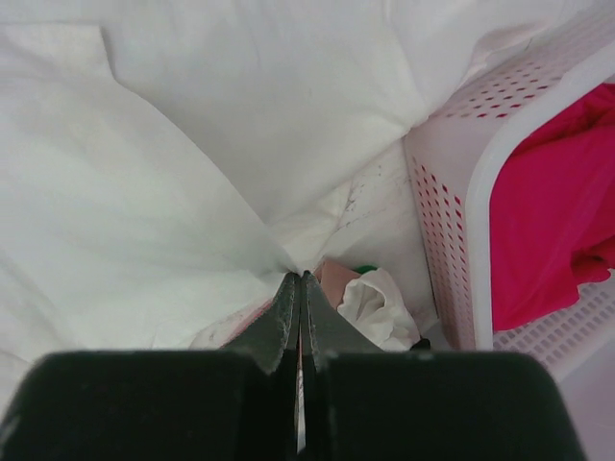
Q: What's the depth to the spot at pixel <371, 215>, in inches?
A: 11.7
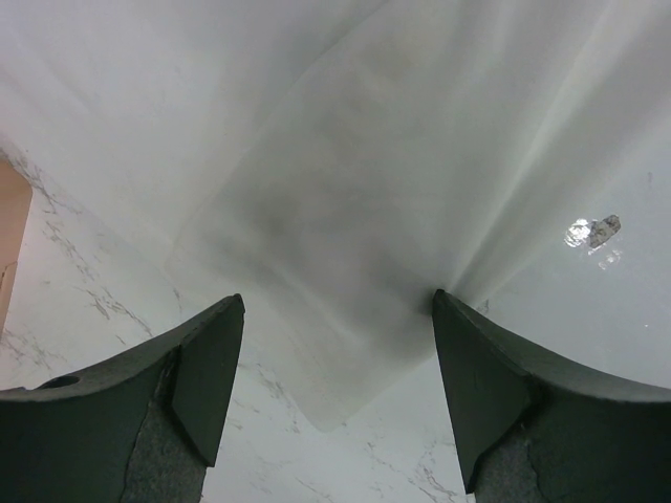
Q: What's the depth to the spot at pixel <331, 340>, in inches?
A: 7.2
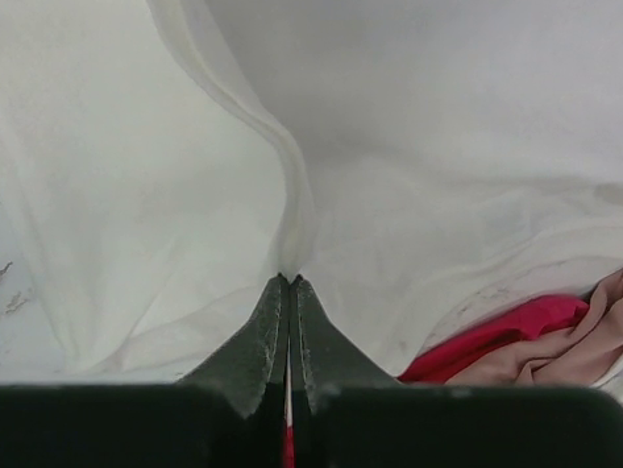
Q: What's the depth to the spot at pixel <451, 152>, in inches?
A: 8.8
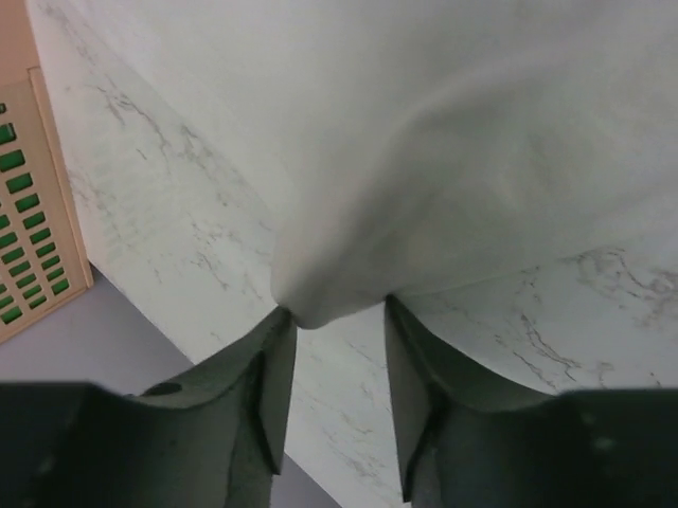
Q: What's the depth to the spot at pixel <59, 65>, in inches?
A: 7.8
